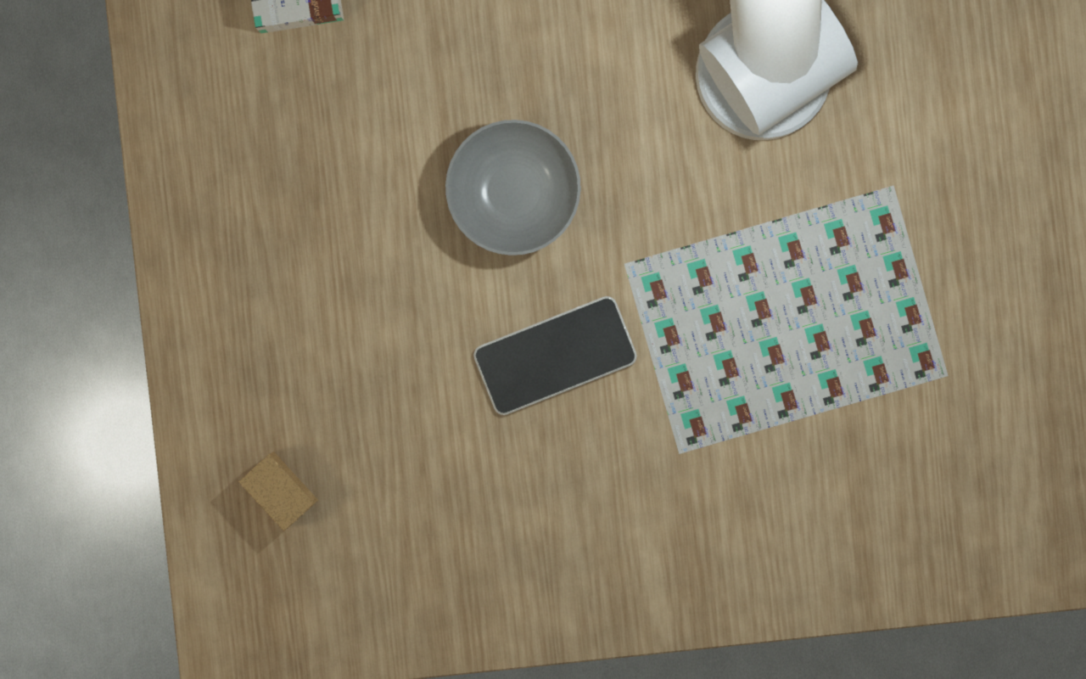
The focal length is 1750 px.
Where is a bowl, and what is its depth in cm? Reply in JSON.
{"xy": [512, 187], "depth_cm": 184.7}
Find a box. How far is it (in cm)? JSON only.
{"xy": [278, 491], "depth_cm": 182.2}
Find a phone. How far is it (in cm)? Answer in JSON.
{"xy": [555, 356], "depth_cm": 184.6}
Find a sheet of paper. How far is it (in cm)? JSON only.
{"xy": [786, 319], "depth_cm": 185.3}
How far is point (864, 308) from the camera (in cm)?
185.3
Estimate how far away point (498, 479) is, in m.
1.86
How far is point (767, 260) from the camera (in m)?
1.85
